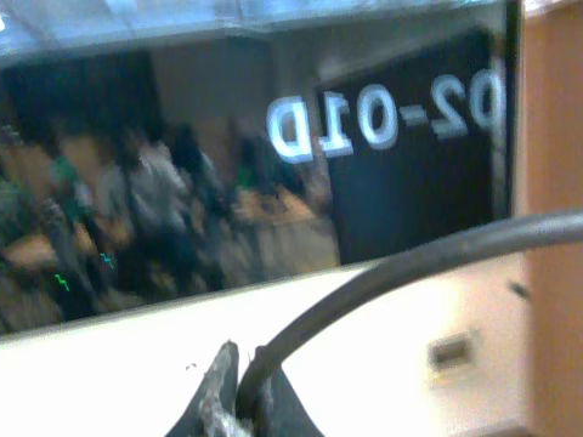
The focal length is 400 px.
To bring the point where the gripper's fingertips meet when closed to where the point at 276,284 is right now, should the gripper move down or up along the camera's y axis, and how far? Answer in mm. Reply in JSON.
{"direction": "down", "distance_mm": 83}

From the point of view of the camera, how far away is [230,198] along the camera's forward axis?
0.660 meters

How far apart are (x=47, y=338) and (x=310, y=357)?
1.424 feet

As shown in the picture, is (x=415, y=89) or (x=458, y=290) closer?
(x=415, y=89)

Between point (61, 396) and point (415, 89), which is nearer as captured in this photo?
point (61, 396)

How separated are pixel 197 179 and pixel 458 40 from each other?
50.4 centimetres

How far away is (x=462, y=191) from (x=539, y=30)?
0.938 ft

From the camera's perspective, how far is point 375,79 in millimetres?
681

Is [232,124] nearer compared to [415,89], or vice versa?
[232,124]

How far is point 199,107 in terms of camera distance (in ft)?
2.030

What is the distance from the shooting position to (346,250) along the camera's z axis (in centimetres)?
73.2

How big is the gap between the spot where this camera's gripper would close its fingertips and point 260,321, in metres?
0.587

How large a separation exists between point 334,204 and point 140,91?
37.4cm

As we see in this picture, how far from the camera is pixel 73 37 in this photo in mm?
550

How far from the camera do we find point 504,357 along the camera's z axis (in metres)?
0.807

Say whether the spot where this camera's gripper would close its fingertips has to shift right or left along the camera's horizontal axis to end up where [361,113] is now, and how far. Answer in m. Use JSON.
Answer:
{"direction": "right", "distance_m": 0.127}

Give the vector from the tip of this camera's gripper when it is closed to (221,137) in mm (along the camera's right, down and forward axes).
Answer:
(-105, -167, 543)

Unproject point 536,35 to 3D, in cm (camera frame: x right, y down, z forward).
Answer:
(40.3, -30.4, 69.4)

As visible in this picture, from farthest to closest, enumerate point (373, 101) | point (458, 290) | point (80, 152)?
1. point (458, 290)
2. point (373, 101)
3. point (80, 152)

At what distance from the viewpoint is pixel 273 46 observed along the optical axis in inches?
24.66

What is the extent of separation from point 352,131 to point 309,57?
143 mm

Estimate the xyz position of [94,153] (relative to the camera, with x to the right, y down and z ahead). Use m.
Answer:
(-0.312, -0.103, 0.593)

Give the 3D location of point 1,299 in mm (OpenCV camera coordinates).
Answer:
(-474, 133, 596)

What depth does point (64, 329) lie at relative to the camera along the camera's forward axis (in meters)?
0.605

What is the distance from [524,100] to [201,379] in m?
0.743

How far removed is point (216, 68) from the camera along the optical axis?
2.010 ft

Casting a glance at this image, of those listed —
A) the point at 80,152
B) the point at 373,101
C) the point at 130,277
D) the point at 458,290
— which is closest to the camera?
the point at 80,152
